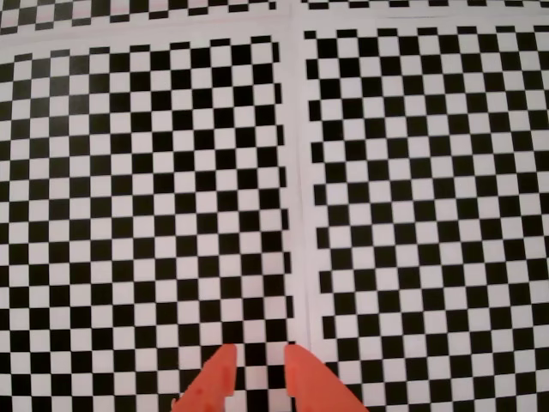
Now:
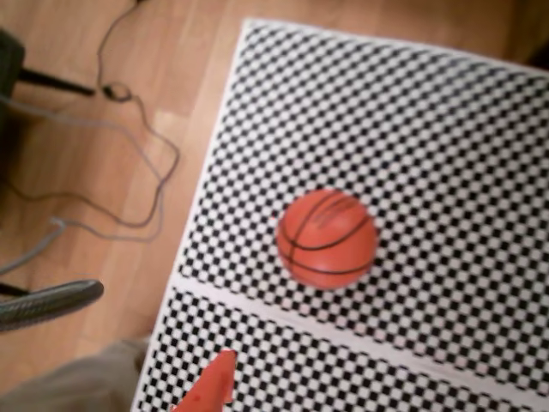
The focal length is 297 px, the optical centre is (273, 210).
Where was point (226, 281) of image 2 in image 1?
out of view
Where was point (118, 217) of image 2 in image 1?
out of view
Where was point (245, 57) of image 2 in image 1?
out of view
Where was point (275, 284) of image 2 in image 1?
out of view
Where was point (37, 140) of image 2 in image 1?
out of view
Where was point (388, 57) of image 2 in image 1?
out of view
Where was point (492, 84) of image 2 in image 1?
out of view
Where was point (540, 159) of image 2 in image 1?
out of view
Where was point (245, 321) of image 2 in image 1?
out of view
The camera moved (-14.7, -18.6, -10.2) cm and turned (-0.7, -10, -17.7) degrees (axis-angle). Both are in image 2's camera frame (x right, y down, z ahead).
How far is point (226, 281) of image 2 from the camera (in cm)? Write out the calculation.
Match in image 1: out of view, so can't triangulate
Depth by eye ≈ 22.4 cm
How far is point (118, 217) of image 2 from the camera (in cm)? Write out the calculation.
Match in image 1: out of view, so can't triangulate
Depth by eye ≈ 78.3 cm
